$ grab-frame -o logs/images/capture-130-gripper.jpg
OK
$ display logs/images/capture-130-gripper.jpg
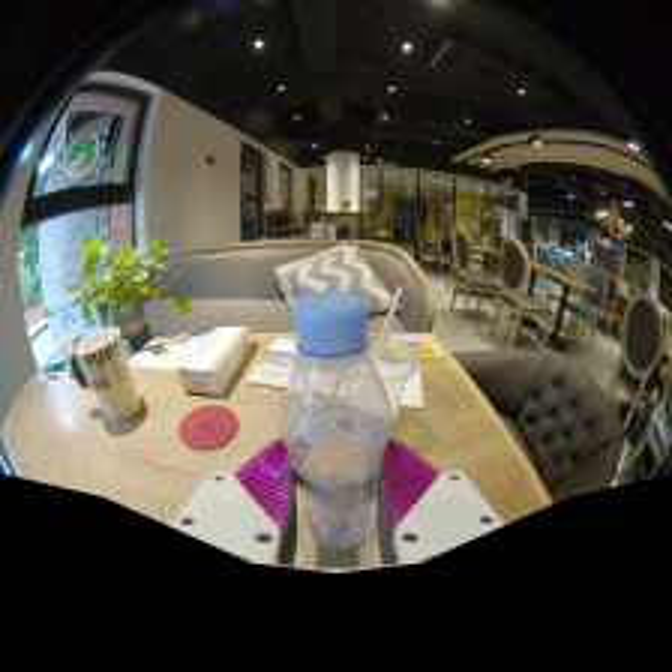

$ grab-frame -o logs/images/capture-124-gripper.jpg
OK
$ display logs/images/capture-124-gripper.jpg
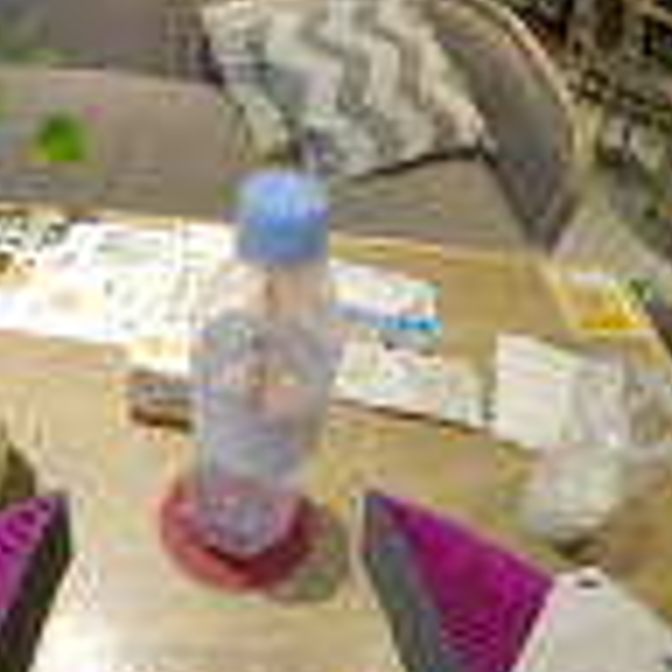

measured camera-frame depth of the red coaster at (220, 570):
1.1 feet
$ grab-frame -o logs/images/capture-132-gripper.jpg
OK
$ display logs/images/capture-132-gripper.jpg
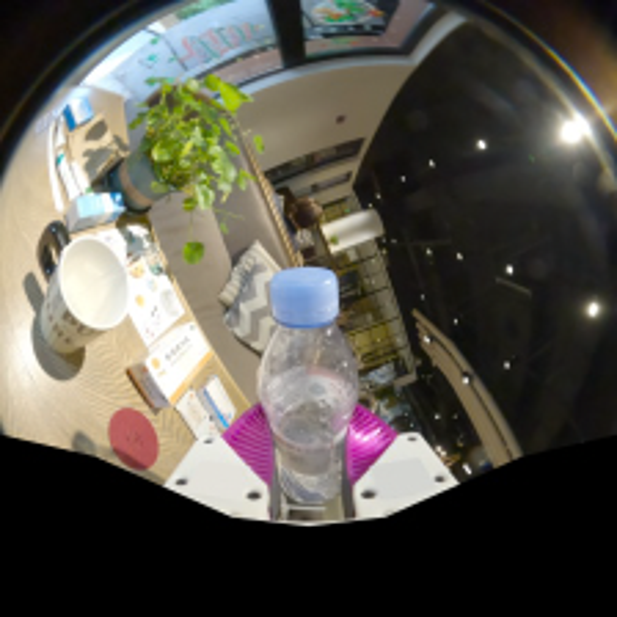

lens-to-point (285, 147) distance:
8.0 feet
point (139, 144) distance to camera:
0.8 feet
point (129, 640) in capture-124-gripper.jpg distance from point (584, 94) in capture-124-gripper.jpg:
12.7 feet
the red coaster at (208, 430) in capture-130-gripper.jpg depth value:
1.0 feet
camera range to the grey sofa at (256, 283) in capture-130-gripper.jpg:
4.8 feet
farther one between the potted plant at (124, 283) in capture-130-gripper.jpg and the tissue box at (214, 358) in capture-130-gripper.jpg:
the potted plant
